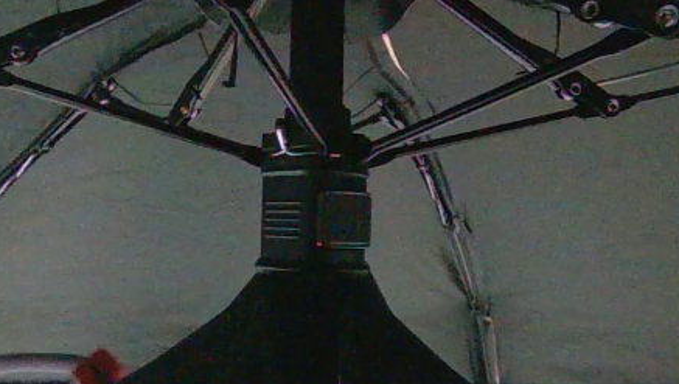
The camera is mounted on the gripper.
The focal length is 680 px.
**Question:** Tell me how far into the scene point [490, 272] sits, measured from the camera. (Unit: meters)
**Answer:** Roughly 0.31 meters.

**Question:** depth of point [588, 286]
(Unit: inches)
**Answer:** Roughly 12 inches.

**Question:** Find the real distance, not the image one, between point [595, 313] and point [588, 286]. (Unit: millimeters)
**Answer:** Roughly 18 millimeters.

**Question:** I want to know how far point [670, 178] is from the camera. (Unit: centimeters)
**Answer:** Roughly 27 centimeters.

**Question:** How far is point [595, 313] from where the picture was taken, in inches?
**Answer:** Roughly 12 inches.

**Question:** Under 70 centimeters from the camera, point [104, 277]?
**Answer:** Yes.

